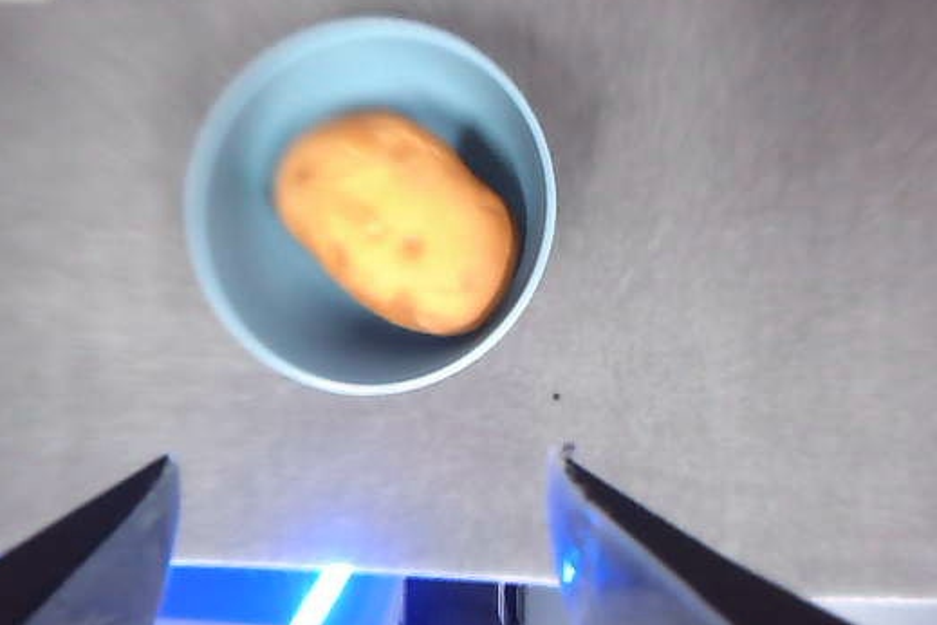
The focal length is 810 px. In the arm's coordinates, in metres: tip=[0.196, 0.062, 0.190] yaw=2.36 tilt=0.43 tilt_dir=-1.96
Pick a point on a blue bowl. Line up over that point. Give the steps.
Blue bowl: at (356, 64)
Spot straight below the gripper: (450, 398)
Error right in the image ≈ -0.031 m
Error up in the image ≈ 0.117 m
Image right, in the arm's axes = (cos(yaw), sin(yaw)) = (cos(2.36), sin(2.36)) = (-0.710, 0.704)
Image up, in the arm's axes = (-sin(yaw), cos(yaw)) = (-0.704, -0.710)
Move = error right · image right + error up · image up = -0.031 · (-0.710, 0.704) + 0.117 · (-0.704, -0.710) = (-0.060, -0.105) m
Target = tip + move = (0.196, 0.062) + (-0.060, -0.105) = (0.136, -0.043) m
Length of the move = √((-0.060)² + (-0.105)²) = 0.121 m
Lined up to begin with (within 0.02 m)? 0.121 ≥ 0.02, so no
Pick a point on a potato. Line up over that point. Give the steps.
Potato: at (378, 195)
Spot straight below the gripper: (450, 398)
Error right in the image ≈ -0.020 m
Error up in the image ≈ 0.069 m
Image right, in the arm's axes = (cos(yaw), sin(yaw)) = (cos(2.36), sin(2.36)) = (-0.710, 0.704)
Image up, in the arm's axes = (-sin(yaw), cos(yaw)) = (-0.704, -0.710)
Move = error right · image right + error up · image up = -0.020 · (-0.710, 0.704) + 0.069 · (-0.704, -0.710) = (-0.034, -0.063) m
Target = tip + move = (0.196, 0.062) + (-0.034, -0.063) = (0.162, -0.001) m
Length of the move = √((-0.034)² + (-0.063)²) = 0.072 m
Lined up to begin with (within 0.02 m)? 0.072 ≥ 0.02, so no
